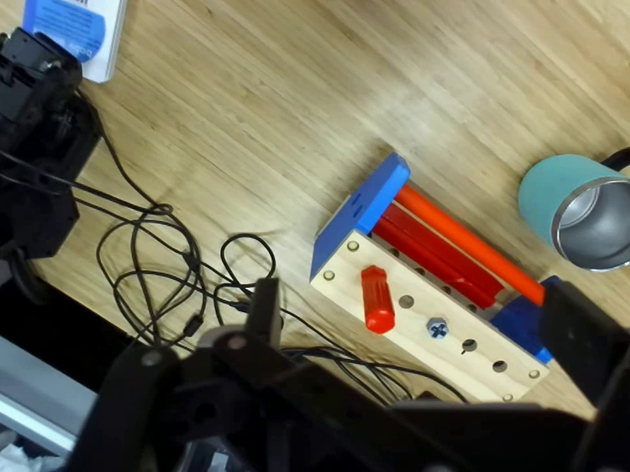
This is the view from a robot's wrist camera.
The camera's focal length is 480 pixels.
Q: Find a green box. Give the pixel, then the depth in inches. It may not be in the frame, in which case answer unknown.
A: unknown
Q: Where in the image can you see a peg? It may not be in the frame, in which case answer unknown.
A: (378, 303)
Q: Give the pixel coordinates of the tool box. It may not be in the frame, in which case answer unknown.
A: (411, 325)
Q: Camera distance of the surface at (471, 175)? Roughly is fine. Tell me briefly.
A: The surface at (471, 175) sits 21 inches from the camera.
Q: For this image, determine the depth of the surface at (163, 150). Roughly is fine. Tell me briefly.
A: From where the picture was taken, the surface at (163, 150) is about 21 inches away.
